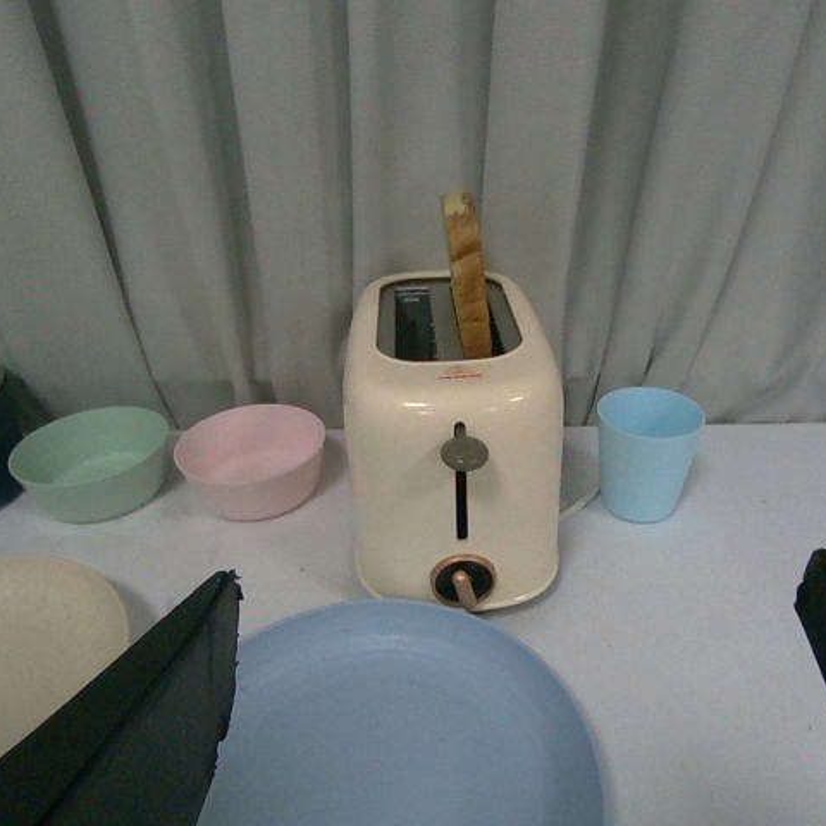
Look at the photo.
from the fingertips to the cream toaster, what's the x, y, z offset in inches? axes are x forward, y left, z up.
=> [10.2, 0.0, 0.5]
